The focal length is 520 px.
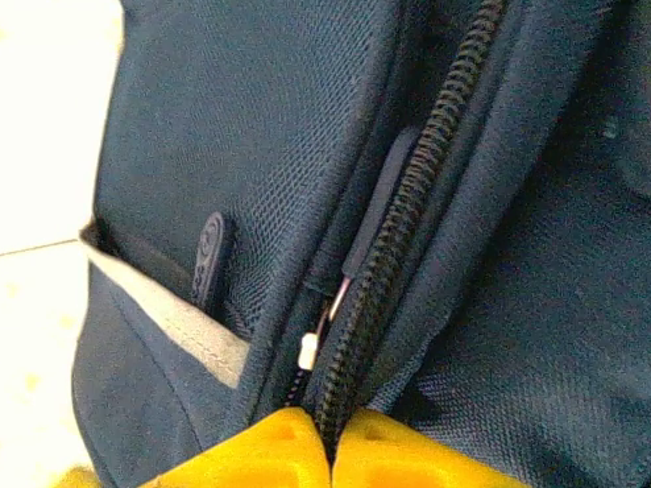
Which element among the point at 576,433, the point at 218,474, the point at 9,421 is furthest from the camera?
the point at 9,421

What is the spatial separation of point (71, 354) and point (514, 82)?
32.52 inches

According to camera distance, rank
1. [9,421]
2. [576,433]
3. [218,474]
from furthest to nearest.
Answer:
[9,421] → [576,433] → [218,474]

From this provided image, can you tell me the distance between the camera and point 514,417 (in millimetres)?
94

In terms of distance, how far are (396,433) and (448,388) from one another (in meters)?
0.02

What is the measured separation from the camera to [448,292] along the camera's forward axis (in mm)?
85

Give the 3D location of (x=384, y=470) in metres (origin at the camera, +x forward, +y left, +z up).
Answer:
(0.070, -0.008, -0.031)

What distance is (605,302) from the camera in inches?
3.47

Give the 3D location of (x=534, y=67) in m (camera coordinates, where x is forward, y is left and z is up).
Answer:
(0.076, -0.031, 0.026)

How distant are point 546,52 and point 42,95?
0.57m

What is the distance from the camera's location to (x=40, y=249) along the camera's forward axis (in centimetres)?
81.0

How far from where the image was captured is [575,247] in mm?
90

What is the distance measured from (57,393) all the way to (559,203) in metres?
0.81

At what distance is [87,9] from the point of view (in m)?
0.46

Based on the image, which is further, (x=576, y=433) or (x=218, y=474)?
(x=576, y=433)

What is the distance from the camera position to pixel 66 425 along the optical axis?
73.4 cm

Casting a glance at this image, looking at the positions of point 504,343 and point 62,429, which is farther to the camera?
point 62,429

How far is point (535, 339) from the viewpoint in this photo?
0.09 m

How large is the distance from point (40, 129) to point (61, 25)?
6.24 inches

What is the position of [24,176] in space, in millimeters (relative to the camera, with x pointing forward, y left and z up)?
(644, 375, 85)

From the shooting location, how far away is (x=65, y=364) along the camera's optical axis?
2.504 ft

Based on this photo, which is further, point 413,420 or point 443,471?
point 413,420
